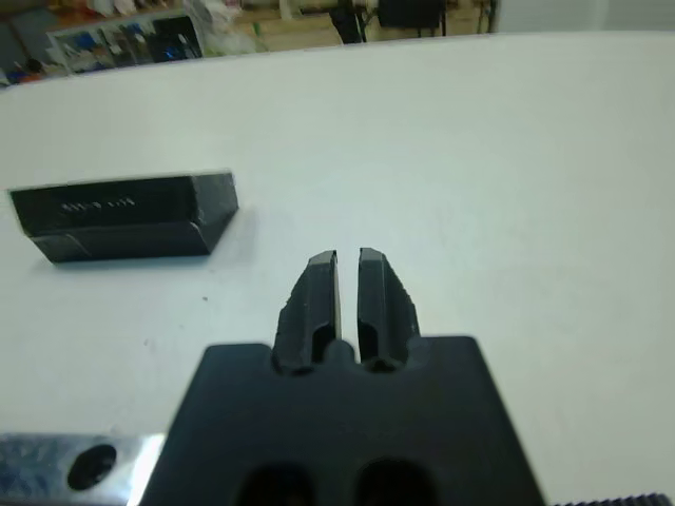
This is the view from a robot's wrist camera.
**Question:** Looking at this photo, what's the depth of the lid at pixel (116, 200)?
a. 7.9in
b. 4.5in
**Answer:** a

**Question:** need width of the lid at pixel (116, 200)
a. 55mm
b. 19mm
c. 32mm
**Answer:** a

